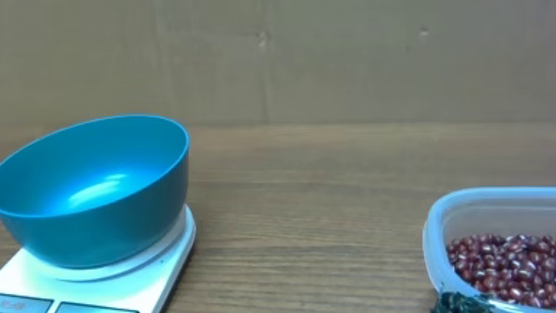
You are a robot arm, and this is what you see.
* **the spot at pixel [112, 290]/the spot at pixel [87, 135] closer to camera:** The spot at pixel [112, 290]
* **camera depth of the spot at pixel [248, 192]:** 0.502 meters
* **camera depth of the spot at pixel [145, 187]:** 0.316 meters
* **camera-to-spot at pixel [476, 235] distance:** 0.338 meters
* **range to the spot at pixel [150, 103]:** 0.680 meters
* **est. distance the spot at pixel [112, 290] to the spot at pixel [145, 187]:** 0.091 meters
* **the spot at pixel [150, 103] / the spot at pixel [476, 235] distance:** 0.486 meters
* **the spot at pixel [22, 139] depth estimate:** 0.689 meters
